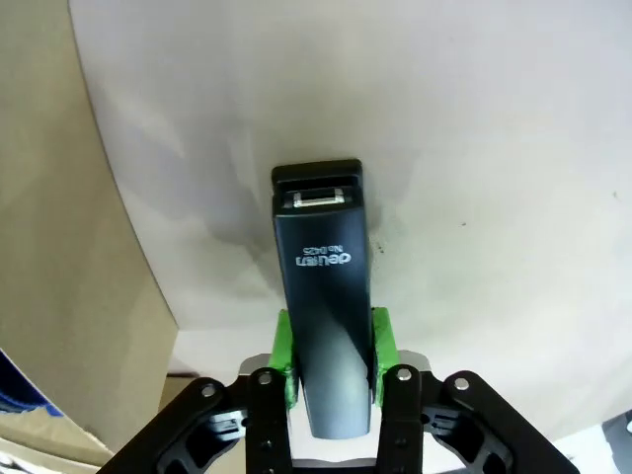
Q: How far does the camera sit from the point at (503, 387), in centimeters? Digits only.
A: 23.3
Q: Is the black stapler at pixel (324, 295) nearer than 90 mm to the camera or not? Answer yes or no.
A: no
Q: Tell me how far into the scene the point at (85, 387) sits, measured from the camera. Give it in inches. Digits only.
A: 3.9
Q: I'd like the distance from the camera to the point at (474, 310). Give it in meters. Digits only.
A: 0.177
